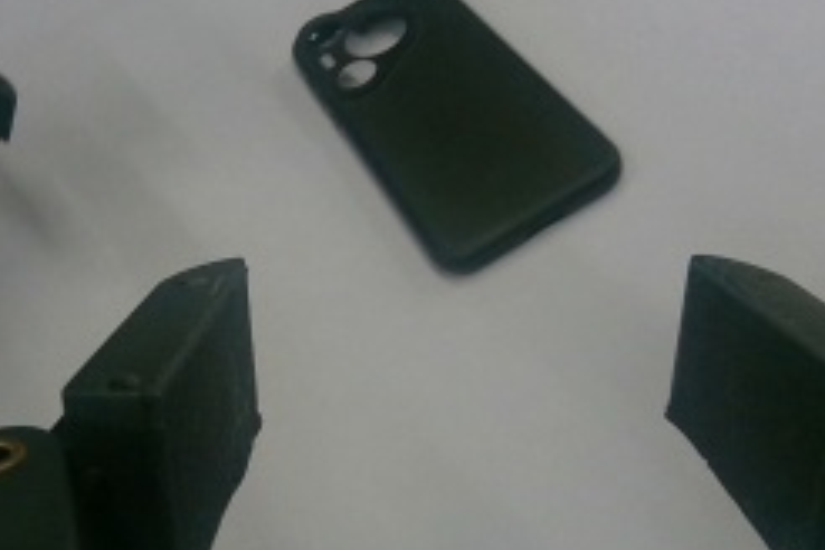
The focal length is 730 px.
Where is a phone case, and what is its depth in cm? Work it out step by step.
Location: (481, 149)
Opposite edges: (369, 169), (521, 60)
Size in pixels = √((521 − 369)² + (169 − 60)²) = 187 px
Actual size ≈ 7.6 cm
Distance from the camera = focal length × actual size / size in pixels = 730 × 7.6 / 187 = 29.7 cm
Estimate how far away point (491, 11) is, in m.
0.33
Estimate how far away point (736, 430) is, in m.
0.09
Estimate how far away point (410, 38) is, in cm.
31.8
